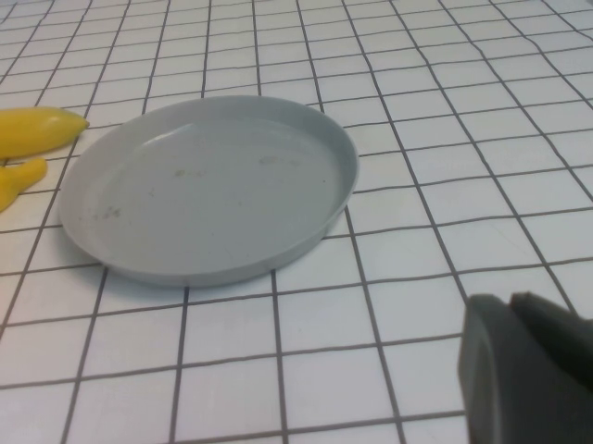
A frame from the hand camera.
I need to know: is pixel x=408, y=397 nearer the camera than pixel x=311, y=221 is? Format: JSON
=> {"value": true}
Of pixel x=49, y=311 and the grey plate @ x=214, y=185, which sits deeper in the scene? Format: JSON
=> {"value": "grey plate @ x=214, y=185"}
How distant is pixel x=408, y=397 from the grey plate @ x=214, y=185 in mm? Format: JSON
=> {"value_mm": 191}
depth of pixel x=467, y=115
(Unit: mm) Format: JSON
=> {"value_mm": 422}
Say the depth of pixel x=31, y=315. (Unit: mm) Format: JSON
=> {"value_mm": 303}
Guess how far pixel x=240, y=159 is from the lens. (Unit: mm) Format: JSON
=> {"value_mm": 392}
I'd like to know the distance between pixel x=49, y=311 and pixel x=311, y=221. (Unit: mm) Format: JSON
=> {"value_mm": 153}
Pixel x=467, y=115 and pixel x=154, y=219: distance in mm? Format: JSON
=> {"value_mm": 241}
